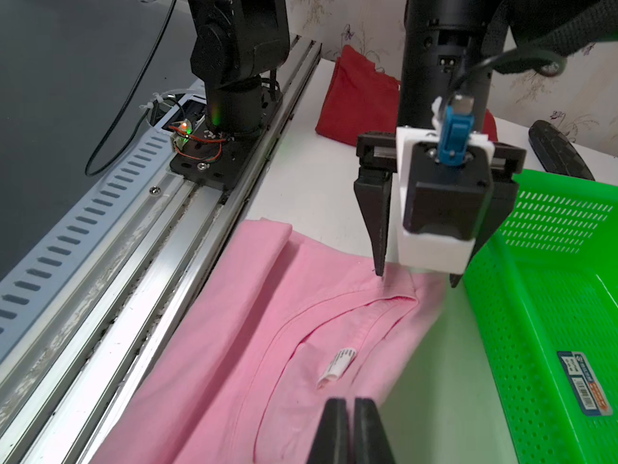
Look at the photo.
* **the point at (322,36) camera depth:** 60.9 centimeters
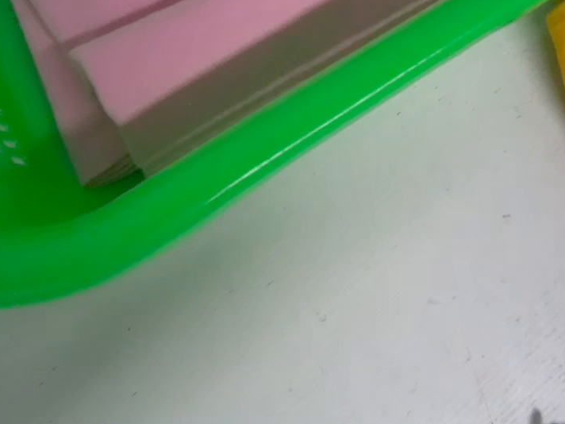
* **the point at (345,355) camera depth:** 23.0 centimeters
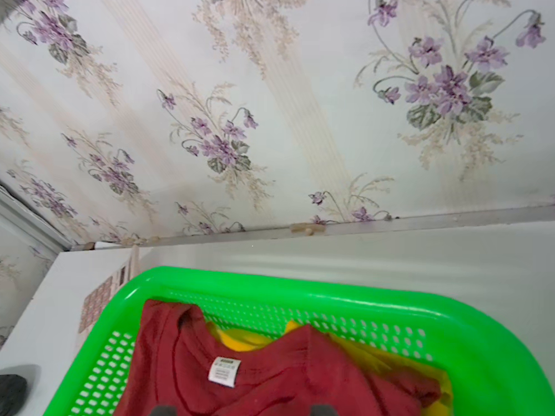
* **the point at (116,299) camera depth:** 38.3 centimeters
